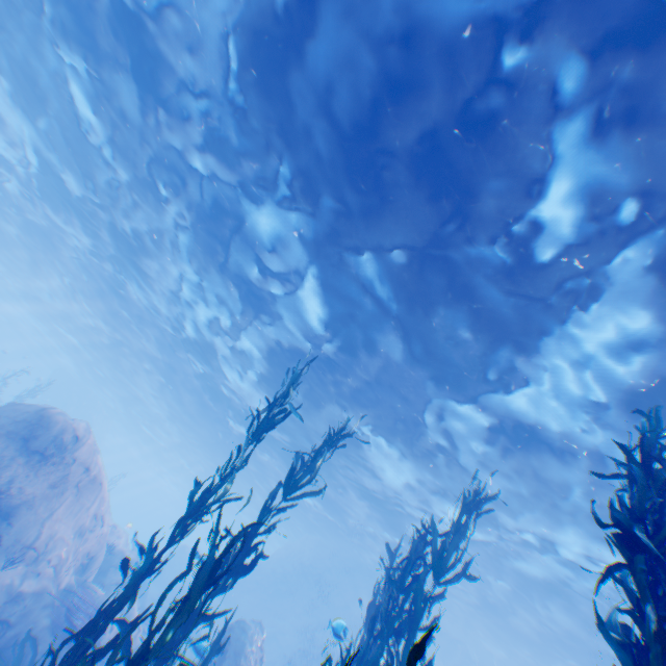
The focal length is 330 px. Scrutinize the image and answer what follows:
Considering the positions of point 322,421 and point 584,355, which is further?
point 322,421

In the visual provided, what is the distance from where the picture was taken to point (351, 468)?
19.3 metres

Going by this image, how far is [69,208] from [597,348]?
994 inches

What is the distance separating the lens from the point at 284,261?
41.0 feet

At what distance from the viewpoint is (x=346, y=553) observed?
28500mm

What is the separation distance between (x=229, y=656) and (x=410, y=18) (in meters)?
18.9

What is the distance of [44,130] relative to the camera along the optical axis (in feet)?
51.6

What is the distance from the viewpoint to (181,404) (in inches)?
1134

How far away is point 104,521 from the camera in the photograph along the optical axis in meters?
14.2

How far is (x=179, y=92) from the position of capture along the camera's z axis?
34.8ft

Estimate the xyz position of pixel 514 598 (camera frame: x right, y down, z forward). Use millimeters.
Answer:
(9901, 14497, 18156)

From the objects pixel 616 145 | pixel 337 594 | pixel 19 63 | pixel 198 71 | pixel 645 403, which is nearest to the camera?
pixel 616 145

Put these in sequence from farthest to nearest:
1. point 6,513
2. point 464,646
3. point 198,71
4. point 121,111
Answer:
point 464,646 → point 121,111 → point 6,513 → point 198,71

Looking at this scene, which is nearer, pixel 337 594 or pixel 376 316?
pixel 376 316

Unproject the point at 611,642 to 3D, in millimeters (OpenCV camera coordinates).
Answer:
(2266, 2520, 2711)

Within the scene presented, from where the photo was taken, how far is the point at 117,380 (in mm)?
35531

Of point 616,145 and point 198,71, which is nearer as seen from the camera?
point 616,145

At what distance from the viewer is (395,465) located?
54.6ft

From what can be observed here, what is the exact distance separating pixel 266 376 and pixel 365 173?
12.2m

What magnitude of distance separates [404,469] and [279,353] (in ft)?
27.6

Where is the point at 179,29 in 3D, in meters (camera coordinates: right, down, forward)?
(-4.33, -8.56, 9.40)

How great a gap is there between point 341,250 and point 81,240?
18.7 metres

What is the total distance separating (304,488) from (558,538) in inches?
652
